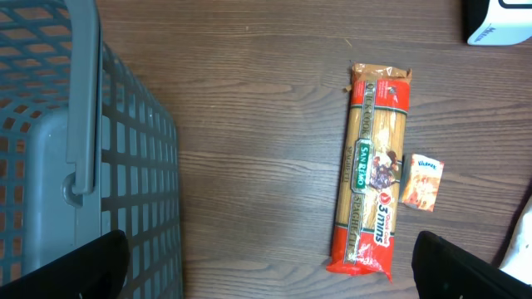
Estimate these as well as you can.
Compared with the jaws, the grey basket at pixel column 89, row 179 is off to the left.
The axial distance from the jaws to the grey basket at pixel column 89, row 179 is 2.7 inches.
